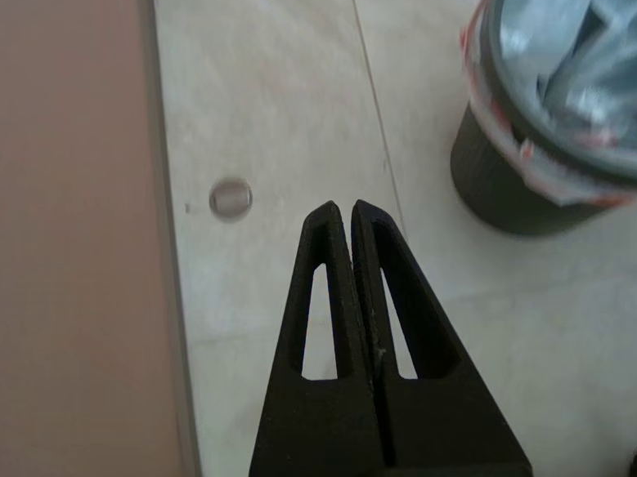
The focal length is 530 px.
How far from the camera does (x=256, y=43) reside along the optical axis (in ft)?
2.647

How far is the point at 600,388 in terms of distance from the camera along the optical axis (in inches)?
25.65

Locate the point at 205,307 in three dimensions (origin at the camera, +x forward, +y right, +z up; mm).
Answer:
(669, -144, -87)

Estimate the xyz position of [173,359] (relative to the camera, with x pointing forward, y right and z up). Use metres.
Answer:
(0.602, -0.166, -0.138)

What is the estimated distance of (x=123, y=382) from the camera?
18.69 inches

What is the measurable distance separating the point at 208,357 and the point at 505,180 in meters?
0.399

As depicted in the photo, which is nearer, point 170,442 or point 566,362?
point 170,442

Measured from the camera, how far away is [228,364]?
64.7cm

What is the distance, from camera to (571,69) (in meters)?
0.576

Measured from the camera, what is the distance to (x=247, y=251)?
69.6cm

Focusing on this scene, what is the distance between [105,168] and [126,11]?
0.910 ft

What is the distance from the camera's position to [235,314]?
0.667 meters

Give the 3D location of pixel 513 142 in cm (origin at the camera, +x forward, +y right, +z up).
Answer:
(45.4, 16.3, 8.1)

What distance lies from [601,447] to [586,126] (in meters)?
0.365

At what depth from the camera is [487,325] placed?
657mm

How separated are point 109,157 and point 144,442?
0.283m

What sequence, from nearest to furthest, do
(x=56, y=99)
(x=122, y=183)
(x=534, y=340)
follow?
(x=56, y=99), (x=122, y=183), (x=534, y=340)

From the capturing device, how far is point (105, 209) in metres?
0.504

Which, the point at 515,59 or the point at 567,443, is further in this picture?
the point at 567,443

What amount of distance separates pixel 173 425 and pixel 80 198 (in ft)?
0.876

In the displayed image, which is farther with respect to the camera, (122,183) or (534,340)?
(534,340)

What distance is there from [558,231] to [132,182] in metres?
0.519

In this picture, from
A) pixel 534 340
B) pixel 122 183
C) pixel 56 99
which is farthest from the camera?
pixel 534 340
